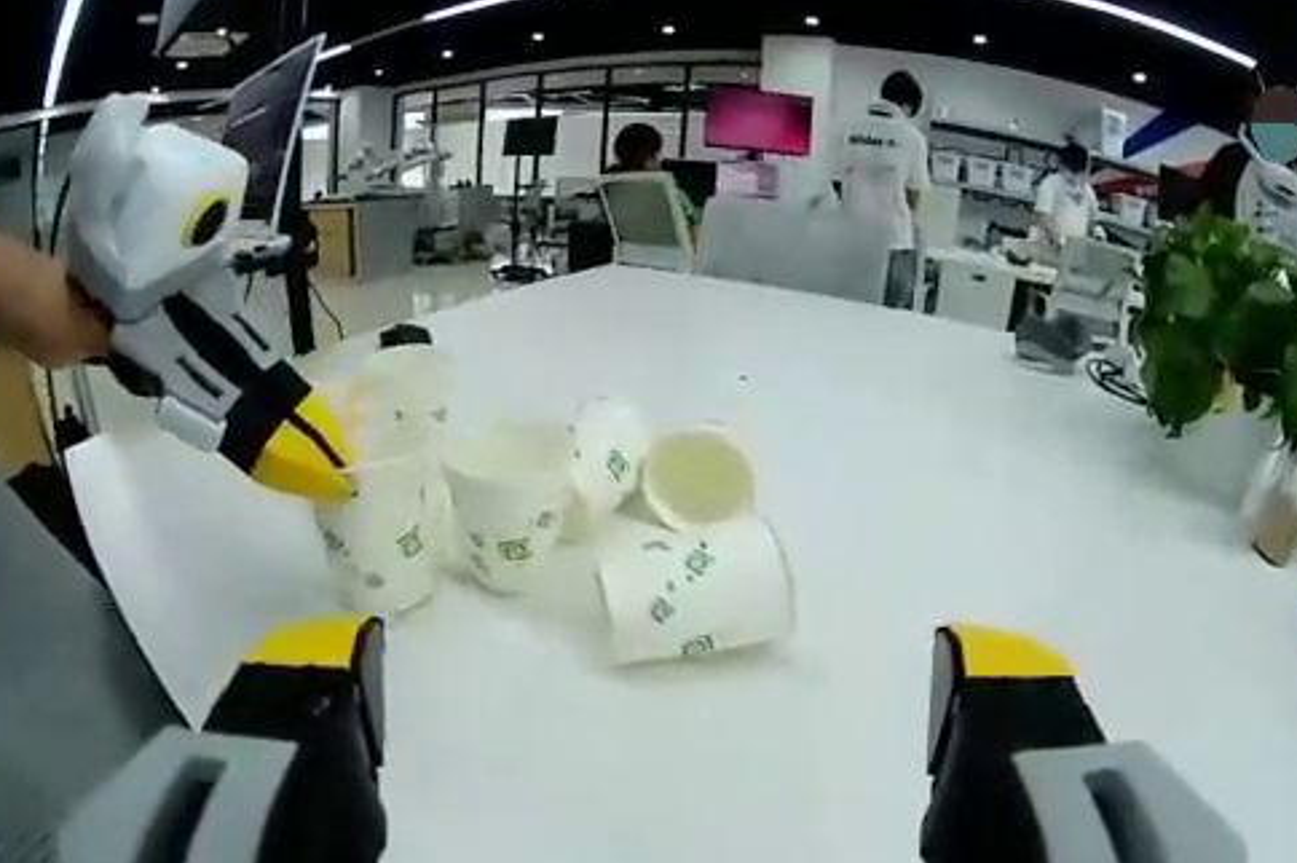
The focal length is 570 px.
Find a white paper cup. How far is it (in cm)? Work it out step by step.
Location: (695, 483)
Endpoints: (643, 489), (748, 468)
Apparent span = √((748 - 643)² + (489 - 468)²) = 107 px
Physical span ≈ 6.7 cm
Depth = focal length · physical span / apparent span = 570 · 6.7 / 107 = 35.7 cm
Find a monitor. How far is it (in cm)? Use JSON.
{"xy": [754, 121], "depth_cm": 283.8}
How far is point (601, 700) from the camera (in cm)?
22.7
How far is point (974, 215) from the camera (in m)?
4.106
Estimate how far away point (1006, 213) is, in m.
4.009
